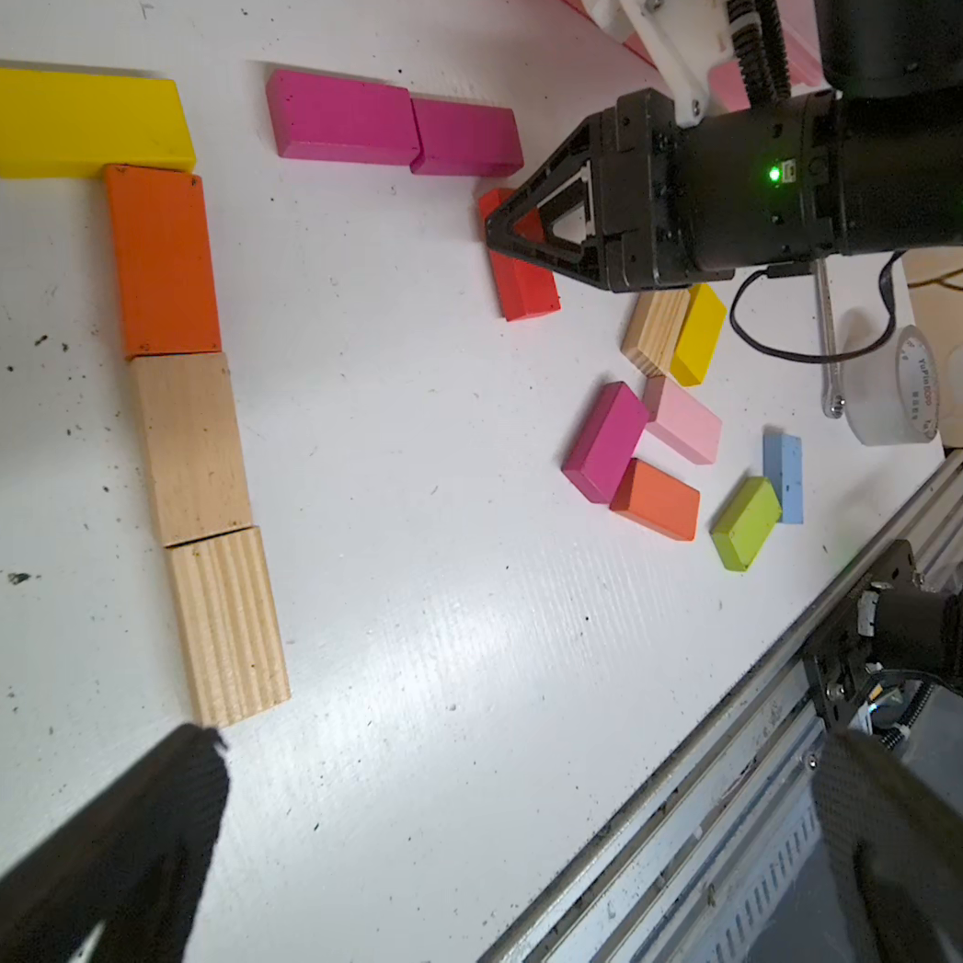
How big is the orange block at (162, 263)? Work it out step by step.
Real span ≈ 6.0 cm
Edge pixels: (152, 168), (173, 353)
Apparent span = sqrt((173 - 152)^2 + (353 - 168)^2) = 186 px
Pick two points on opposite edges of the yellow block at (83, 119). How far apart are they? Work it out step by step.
Real span ≈ 3.2 cm
Edge pixels: (83, 74), (83, 177)
Apparent span = 177 - 74 = 103 px
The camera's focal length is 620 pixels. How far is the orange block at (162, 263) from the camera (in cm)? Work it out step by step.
Depth = focal length * real span / apparent span = 620 * 6.0 / 186 = 20.0 cm
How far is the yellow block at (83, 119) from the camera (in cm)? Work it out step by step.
Depth = focal length * real span / apparent span = 620 * 3.2 / 103 = 19.3 cm
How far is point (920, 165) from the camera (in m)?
0.21
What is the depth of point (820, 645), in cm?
44.4
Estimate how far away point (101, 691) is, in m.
0.20
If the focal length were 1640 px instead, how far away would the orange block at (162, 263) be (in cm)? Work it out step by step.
Depth = focal length * real span / apparent span = 1640 * 6.0 / 186 = 52.9 cm
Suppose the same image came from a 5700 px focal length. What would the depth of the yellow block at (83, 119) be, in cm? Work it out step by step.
Depth = focal length * real span / apparent span = 5700 * 3.2 / 103 = 177.1 cm
